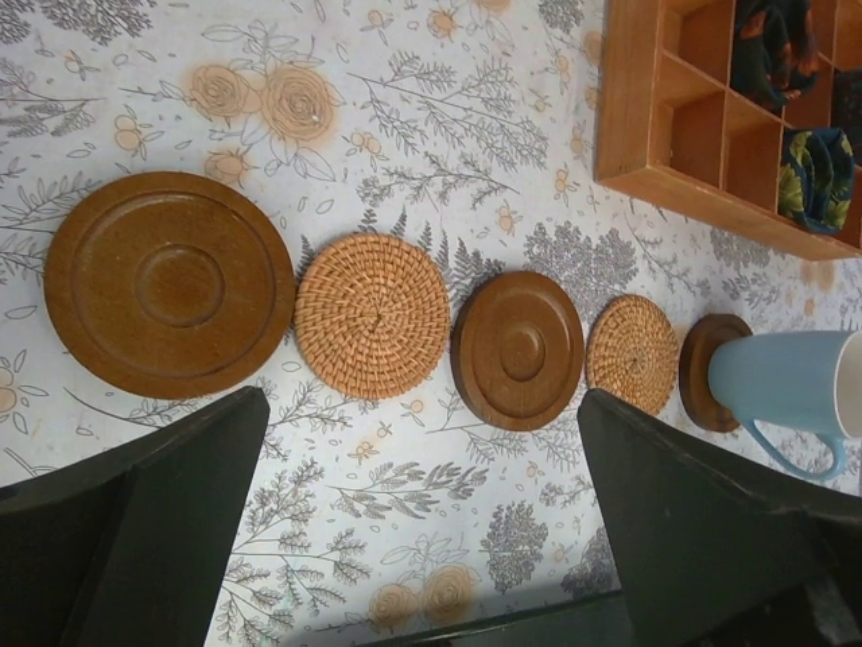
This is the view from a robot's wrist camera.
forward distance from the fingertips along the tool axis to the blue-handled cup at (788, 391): 13.9 centimetres
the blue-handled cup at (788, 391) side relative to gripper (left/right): Right
